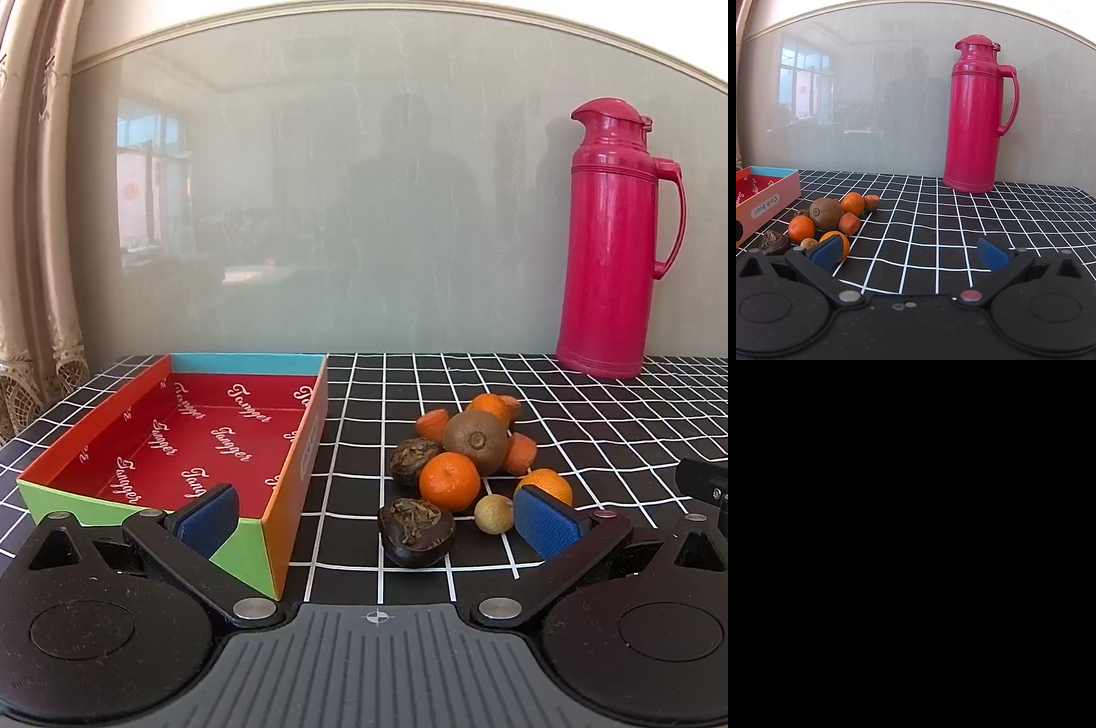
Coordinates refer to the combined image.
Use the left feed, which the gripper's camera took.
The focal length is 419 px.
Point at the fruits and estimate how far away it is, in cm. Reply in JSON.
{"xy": [464, 464], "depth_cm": 25.1}
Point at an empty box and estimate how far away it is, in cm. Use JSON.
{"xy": [177, 448], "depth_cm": 31.5}
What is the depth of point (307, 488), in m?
0.281
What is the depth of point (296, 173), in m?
0.509
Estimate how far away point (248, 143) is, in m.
0.490
